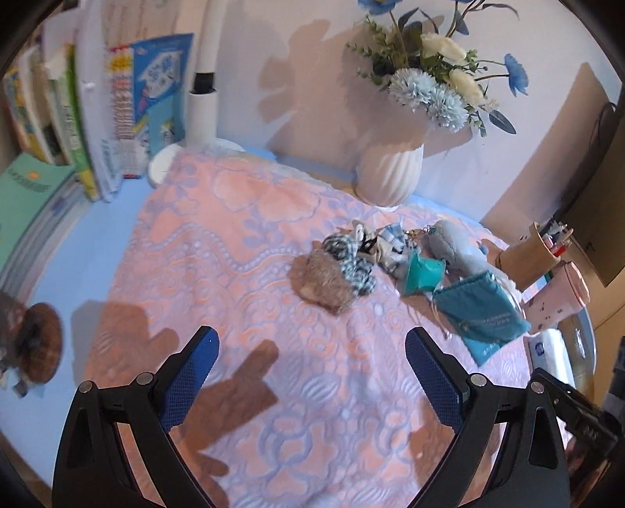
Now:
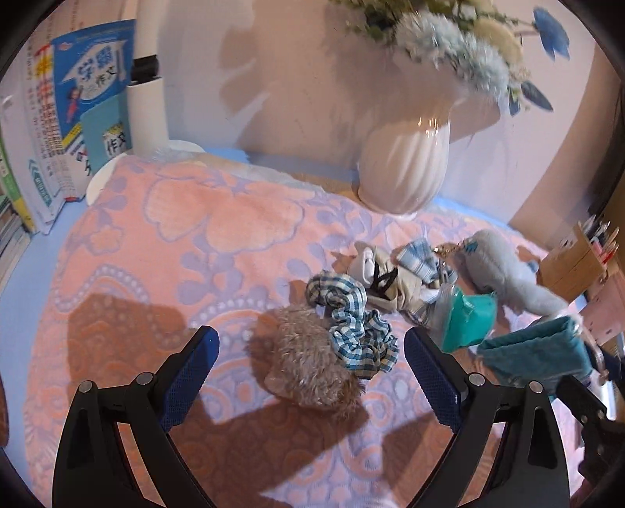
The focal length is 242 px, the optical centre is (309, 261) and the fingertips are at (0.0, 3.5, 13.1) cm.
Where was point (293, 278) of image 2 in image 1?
[314, 239]
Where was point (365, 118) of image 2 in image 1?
[365, 137]
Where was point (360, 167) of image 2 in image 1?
[358, 171]
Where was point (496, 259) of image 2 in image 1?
[447, 238]
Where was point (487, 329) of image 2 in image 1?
[437, 281]
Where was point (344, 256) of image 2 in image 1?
[344, 229]
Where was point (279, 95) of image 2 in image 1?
[303, 113]
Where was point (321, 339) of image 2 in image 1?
[333, 264]
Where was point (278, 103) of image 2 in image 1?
[302, 119]
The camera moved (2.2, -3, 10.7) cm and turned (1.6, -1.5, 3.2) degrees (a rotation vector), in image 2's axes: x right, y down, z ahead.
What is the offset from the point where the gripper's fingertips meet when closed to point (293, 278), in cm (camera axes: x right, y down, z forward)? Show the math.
In image 1: (314, 239)
Lens distortion: small
Corrected for the turn = (314, 239) rotated by (-1.6, 1.5, -3.2) degrees = (319, 245)
Shift in y = 245 − 278 = -33 px
Pixels from centre = 245 − 261 = -16 px
Depth = (focal length × move down − pixels from centre × move ahead) ÷ shift = (242 × (-3) − (-16) × 10.7) ÷ (-33) = (-726 − (-171.2)) ÷ (-33) = -554.8 ÷ (-33) = 16.8 cm
Right of the camera = (x − centre x) × depth ÷ focal length = (293 − 309) × 16.8 ÷ 242 = -1.1 cm
Down from the camera = (y − centre y) × depth ÷ focal length = (278 − 261) × 16.8 ÷ 242 = 1.2 cm
Offset = (right, down, depth) − fingertips = (-1.1, 1.2, 16.8) − (0.0, 3.5, 13.1) = (-1.1, -2.3, 3.7) cm
Would closing now pinch that exact spot? no
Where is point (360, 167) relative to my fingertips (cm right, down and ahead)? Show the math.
In image 1: (358, 171)
Lens distortion: too large to triangulate
Depth ≈ 23.7 cm
Right of the camera ≈ 5.3 cm
Down from the camera ≈ -9.9 cm
Offset = (right, down, depth) − fingertips = (5.3, -9.9, 23.7) − (0.0, 3.5, 13.1) = (5.3, -13.4, 10.6) cm
Would closing now pinch that exact spot? no
